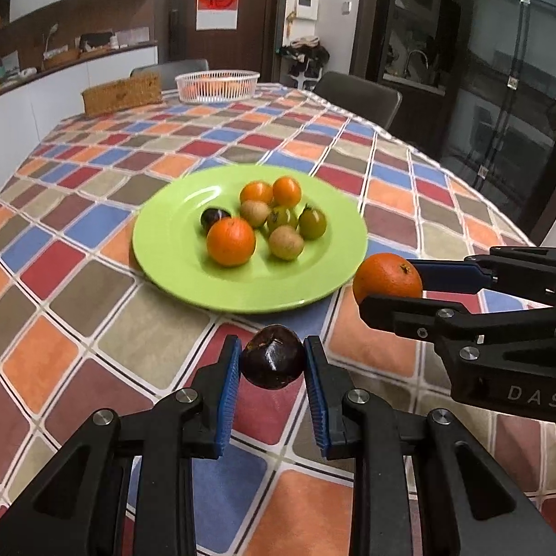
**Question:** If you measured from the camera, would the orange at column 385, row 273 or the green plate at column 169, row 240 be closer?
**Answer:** the orange

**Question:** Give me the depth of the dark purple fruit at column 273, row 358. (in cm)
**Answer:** 10.5 centimeters

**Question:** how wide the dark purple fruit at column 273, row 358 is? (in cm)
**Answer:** 2.7 centimeters

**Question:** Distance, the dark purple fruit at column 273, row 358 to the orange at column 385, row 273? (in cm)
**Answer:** 7.3 centimeters

